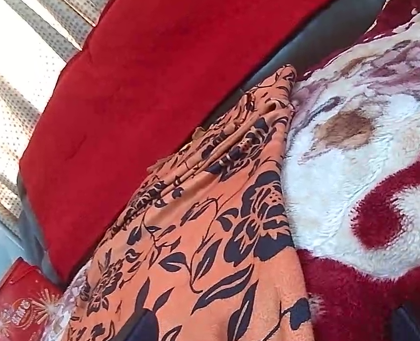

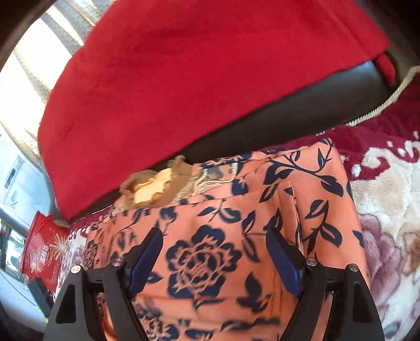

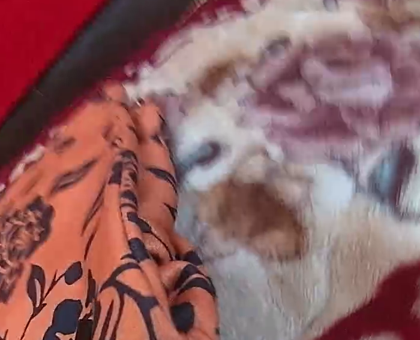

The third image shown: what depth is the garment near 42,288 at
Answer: ~166 mm.
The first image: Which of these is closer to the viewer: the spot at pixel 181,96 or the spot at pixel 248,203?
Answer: The spot at pixel 248,203.
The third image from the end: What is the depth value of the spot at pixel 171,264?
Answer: ~222 mm.
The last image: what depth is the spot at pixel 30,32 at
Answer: ~440 mm.
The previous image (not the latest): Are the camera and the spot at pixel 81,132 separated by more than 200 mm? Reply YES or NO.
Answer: YES.
